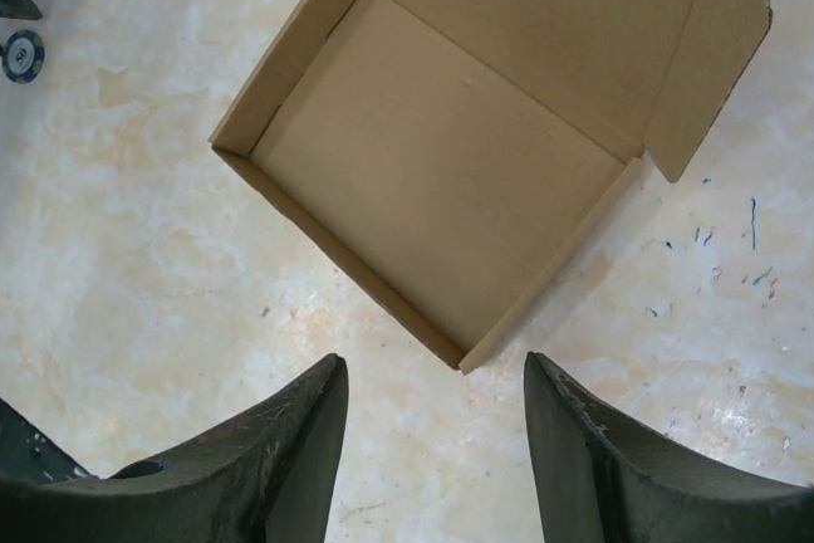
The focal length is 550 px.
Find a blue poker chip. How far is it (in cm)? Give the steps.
Pixel: (21, 53)
Edge pixels: (23, 30), (23, 83)
Span in the image = 83 − 30 = 53 px
Actual span ≈ 4.0 cm
Depth = focal length × actual span ÷ span in the image = 550 × 4.0 ÷ 53 = 41.5 cm
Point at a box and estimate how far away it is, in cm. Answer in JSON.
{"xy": [447, 116], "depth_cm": 30.2}
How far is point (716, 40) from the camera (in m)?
0.15
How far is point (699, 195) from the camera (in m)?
0.26
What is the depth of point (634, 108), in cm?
22.5
